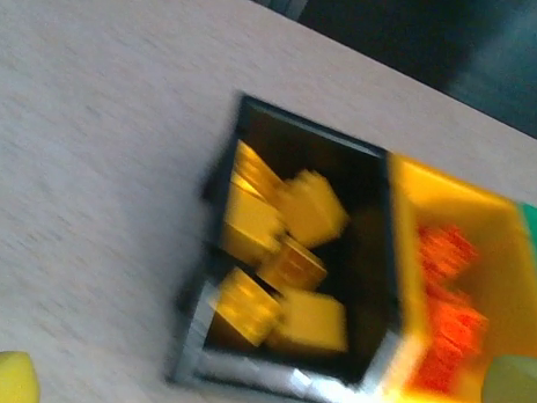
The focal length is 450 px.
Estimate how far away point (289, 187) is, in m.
0.336
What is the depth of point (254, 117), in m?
0.302
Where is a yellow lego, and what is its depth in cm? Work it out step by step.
Pixel: (315, 218)
Edge pixels: (292, 179), (328, 240)
Span in pixels = sqrt((328 - 292)**2 + (240 - 179)**2) = 71 px
Actual span ~ 5.1 cm
Depth = focal length * actual span / span in pixels = 450 * 5.1 / 71 = 32.3 cm
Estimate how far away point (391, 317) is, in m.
0.249
